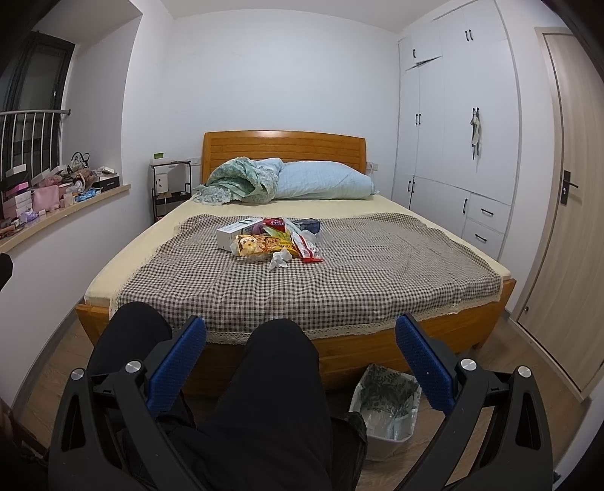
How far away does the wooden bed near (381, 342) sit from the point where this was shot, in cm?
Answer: 63
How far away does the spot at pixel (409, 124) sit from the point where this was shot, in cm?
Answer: 213
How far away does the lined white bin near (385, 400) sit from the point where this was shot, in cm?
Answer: 65
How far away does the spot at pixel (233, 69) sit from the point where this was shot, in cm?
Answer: 183
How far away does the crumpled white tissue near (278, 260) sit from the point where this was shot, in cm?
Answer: 69
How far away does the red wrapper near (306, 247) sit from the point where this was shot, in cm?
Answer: 76
